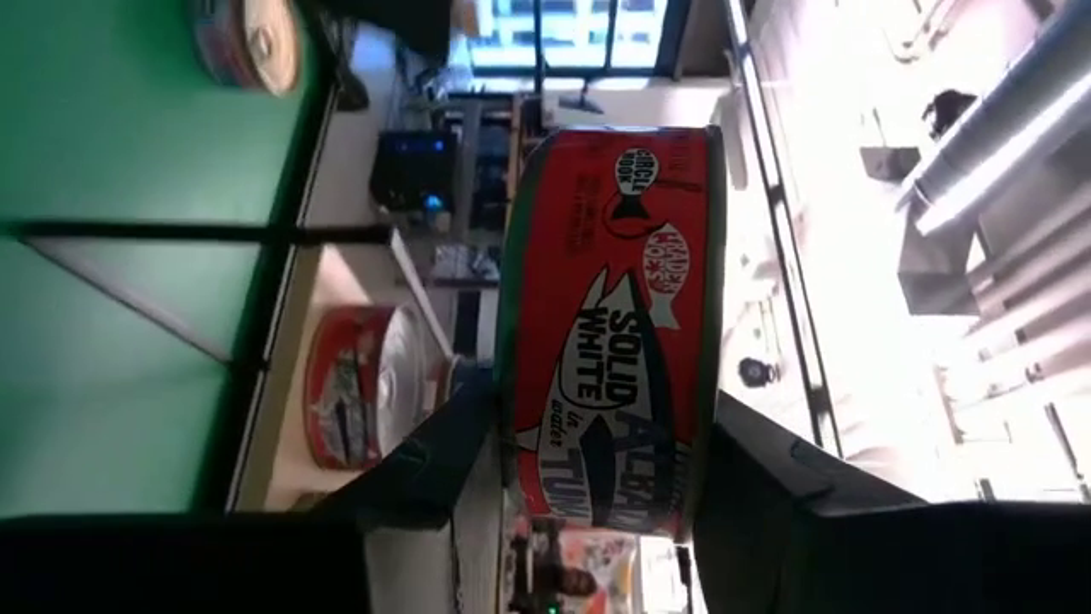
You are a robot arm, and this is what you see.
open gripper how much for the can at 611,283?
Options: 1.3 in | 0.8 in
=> 1.3 in
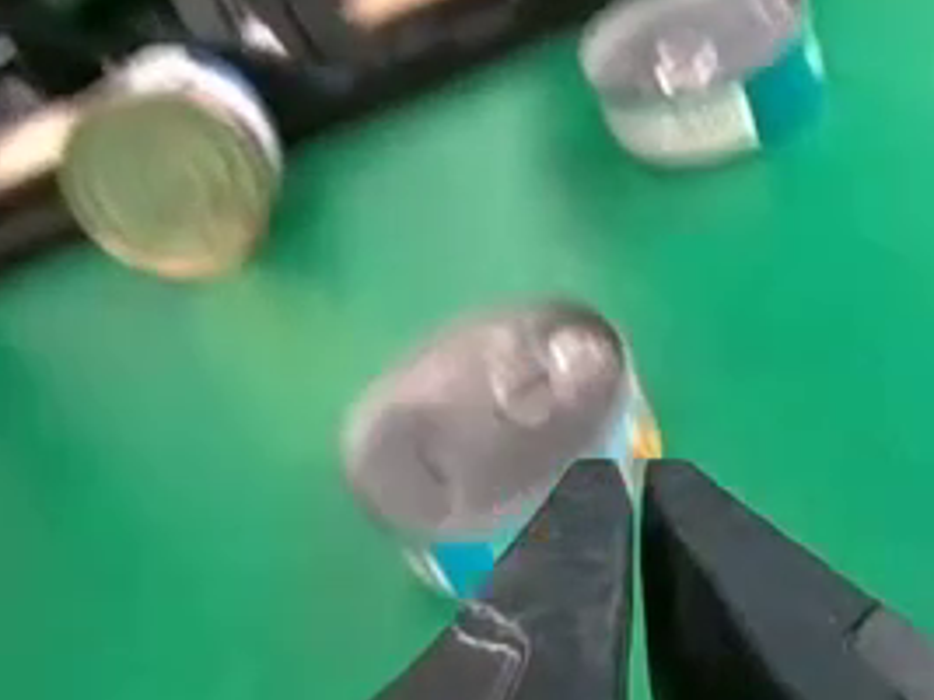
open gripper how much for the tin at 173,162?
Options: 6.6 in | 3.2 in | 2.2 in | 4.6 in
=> 3.2 in
